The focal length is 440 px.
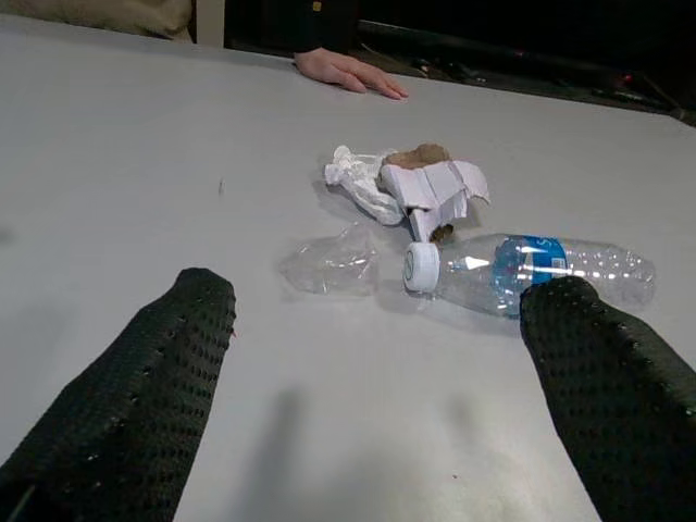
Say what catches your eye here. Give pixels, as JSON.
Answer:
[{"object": "crumpled clear plastic film", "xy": [330, 261]}]

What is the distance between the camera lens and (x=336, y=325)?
0.245 meters

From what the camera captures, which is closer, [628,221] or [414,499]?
[414,499]

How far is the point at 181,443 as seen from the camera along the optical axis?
0.072m

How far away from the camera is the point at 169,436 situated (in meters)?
0.068

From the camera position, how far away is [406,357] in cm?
23.6

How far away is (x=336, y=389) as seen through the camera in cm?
21.2

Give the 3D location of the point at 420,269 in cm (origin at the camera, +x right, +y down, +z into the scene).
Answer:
(4.4, 0.7, 26.7)

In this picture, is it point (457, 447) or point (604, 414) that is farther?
point (457, 447)

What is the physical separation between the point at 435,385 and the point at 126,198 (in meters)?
0.234

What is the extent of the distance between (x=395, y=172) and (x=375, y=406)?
193 millimetres

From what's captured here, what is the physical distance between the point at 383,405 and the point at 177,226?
173 mm

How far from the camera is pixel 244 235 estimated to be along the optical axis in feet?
0.955

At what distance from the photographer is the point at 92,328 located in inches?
8.29

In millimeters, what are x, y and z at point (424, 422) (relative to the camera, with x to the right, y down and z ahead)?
(36, 77, 206)

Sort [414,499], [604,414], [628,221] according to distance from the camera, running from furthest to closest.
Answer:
[628,221] > [414,499] > [604,414]

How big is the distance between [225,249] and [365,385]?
4.88 inches

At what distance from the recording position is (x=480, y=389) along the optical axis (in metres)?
0.228
